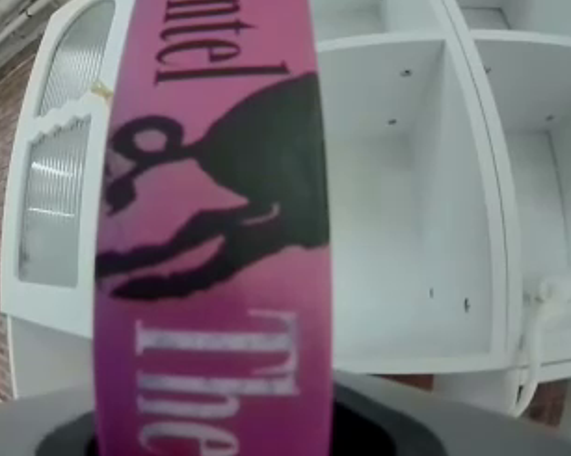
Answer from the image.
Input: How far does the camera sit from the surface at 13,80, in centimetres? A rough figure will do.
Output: 96
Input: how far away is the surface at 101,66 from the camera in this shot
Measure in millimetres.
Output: 331
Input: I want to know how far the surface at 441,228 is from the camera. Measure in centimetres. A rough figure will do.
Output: 33
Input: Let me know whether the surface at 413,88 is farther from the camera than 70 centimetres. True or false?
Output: False
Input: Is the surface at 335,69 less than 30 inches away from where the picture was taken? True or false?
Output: True
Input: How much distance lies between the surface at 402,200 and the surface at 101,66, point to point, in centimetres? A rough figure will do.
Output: 52
